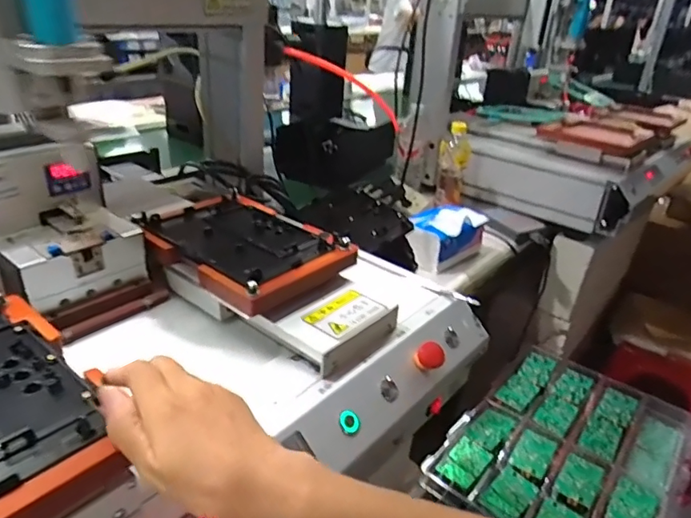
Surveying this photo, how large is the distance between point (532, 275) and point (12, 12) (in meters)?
1.032

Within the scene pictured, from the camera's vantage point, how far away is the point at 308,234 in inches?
24.07

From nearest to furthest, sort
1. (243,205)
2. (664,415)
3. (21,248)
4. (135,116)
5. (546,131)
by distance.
1. (21,248)
2. (243,205)
3. (664,415)
4. (546,131)
5. (135,116)

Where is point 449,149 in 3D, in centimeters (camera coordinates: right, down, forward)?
(22.2, -23.4, 112.0)

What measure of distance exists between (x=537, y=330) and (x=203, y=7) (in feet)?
3.261

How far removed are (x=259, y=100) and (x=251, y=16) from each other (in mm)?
117

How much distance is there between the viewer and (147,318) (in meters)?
0.553

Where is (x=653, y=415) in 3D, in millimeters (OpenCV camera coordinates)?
(596, 304, 1007)

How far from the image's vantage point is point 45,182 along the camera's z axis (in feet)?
1.751

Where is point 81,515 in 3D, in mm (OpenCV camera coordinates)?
(-168, 163, 333)

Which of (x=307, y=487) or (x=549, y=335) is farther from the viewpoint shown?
(x=549, y=335)

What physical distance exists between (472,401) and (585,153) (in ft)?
2.119

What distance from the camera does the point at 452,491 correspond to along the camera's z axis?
0.816 meters

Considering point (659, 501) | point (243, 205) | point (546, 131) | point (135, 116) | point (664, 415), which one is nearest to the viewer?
point (243, 205)

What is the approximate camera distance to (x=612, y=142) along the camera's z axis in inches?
42.06

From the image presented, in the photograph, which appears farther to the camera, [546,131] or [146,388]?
[546,131]

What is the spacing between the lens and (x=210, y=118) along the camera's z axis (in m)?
0.829

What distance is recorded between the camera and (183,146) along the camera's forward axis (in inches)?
64.71

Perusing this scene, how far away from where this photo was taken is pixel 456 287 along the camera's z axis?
943mm

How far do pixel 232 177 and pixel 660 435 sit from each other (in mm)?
905

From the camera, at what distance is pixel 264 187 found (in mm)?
802

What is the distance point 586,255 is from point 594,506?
0.511 meters

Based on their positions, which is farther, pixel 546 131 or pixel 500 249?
pixel 546 131
